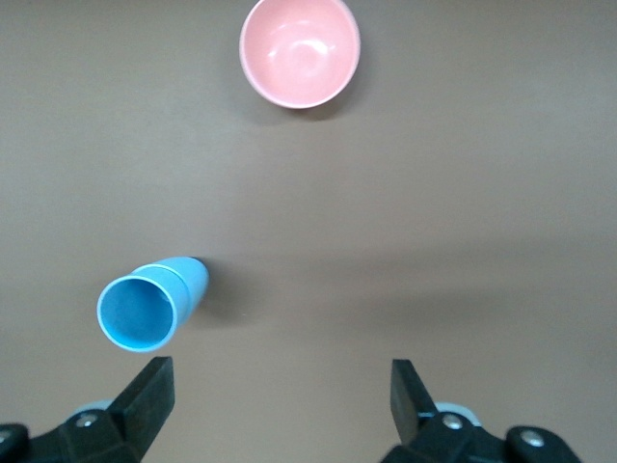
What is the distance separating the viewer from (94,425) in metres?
0.103

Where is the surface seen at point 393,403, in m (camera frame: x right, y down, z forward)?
(0.032, 0.066, 0.144)

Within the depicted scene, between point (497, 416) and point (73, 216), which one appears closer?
point (73, 216)

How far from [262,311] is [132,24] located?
0.412 m

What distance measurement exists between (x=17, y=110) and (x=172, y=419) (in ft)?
1.564

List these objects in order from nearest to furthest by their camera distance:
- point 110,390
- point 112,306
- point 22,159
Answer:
point 112,306, point 22,159, point 110,390

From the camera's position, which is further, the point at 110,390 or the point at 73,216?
the point at 110,390

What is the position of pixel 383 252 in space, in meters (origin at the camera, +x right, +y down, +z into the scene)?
(0.099, 0.026, 0.510)

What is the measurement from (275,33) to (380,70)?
0.460ft

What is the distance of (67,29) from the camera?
1.559 feet

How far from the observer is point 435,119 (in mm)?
487

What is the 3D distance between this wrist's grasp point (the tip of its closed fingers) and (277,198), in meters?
0.356

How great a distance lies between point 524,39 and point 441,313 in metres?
0.375

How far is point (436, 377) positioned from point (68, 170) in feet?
1.923

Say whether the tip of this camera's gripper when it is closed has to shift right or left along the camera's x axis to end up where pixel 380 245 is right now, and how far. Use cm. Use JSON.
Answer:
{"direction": "right", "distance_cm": 10.5}

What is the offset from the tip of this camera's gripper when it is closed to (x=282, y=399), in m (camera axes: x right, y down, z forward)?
(-0.030, 0.183, 0.376)

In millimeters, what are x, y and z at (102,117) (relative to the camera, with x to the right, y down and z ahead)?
(-275, -153, 489)

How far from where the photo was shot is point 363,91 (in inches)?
19.00

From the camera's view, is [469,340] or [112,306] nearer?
[112,306]

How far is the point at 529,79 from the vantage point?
47.9 centimetres

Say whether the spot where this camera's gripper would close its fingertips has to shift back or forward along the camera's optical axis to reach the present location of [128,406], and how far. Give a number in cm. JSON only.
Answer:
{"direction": "back", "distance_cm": 5.0}

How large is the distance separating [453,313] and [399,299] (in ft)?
0.259

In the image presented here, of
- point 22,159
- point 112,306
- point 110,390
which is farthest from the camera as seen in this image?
point 110,390

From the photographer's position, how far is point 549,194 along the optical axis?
49.8cm

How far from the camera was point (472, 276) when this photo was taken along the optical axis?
51.4 cm

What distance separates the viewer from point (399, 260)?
1.679 feet

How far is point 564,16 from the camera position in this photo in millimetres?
469
